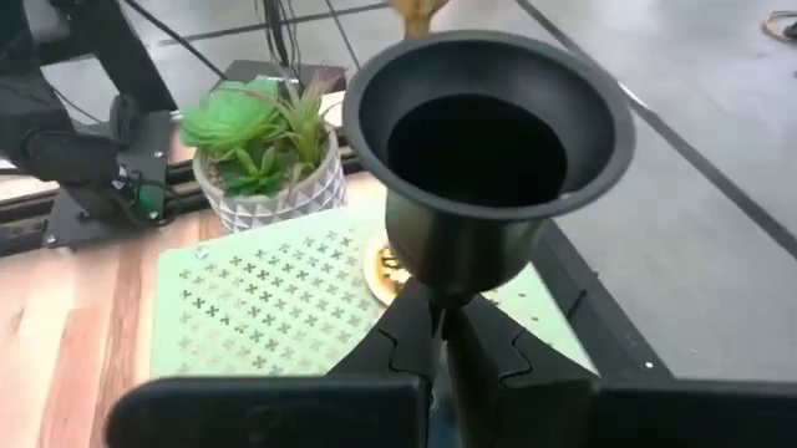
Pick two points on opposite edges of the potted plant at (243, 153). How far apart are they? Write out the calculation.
Actual size ≈ 12.5 cm
Edge pixels: (193, 163), (336, 137)
Size in the image = √((336 − 193)² + (163 − 137)²) = 145 px
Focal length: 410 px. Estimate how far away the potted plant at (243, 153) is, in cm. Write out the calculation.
Distance from the camera = focal length × actual size / size in the image = 410 × 12.5 / 145 = 35.3 cm
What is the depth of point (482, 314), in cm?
8.0
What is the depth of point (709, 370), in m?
1.11
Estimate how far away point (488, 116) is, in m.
0.08
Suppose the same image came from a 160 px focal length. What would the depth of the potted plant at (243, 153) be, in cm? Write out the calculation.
Distance from the camera = focal length × actual size / size in the image = 160 × 12.5 / 145 = 13.8 cm
